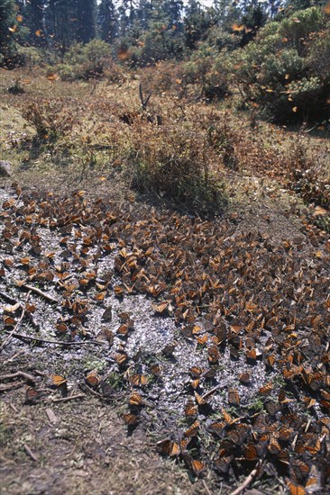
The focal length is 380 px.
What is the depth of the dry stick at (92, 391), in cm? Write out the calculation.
Edges: (79, 384), (102, 399)
Actual size ≈ 14.5 cm
Size in pixels = √((102 − 79)² + (399 − 384)²) = 27 px
Depth = focal length × actual size ÷ size in pixels = 380 × 14.5 ÷ 27 = 204.1 cm
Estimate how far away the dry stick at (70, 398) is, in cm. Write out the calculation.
Edges: (51, 401), (85, 395)
Actual size ≈ 17.2 cm
Size in pixels = √((85 − 51)² + (401 − 395)²) = 35 px
Depth = focal length × actual size ÷ size in pixels = 380 × 17.2 ÷ 35 = 186.7 cm
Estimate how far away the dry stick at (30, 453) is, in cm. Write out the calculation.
Edges: (23, 443), (37, 461)
Actual size ≈ 9.5 cm
Size in pixels = √((37 − 23)² + (461 − 443)²) = 23 px
Depth = focal length × actual size ÷ size in pixels = 380 × 9.5 ÷ 23 = 157.0 cm
